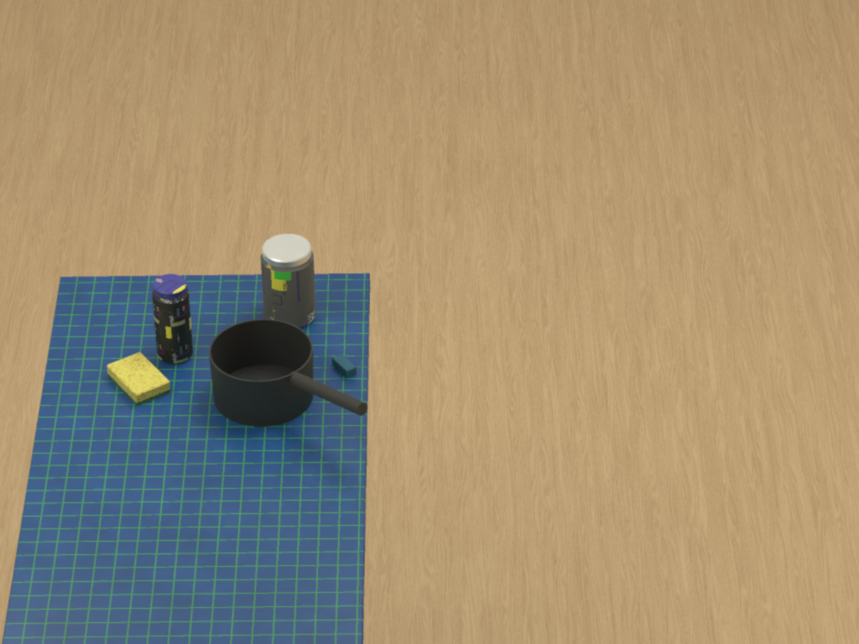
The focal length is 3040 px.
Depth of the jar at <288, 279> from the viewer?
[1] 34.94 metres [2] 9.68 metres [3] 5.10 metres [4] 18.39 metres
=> 3
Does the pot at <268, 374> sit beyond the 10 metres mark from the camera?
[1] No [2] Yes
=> 1
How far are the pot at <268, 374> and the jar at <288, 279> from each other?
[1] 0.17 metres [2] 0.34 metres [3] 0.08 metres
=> 1
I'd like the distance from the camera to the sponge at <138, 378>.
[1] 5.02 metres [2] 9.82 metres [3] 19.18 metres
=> 1
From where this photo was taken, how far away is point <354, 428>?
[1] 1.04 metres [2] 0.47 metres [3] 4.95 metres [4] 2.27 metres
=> 3
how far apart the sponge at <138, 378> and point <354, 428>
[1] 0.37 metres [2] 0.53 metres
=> 1
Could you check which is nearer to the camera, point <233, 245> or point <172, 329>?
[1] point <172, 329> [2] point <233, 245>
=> 1
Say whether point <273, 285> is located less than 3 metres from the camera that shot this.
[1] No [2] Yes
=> 1
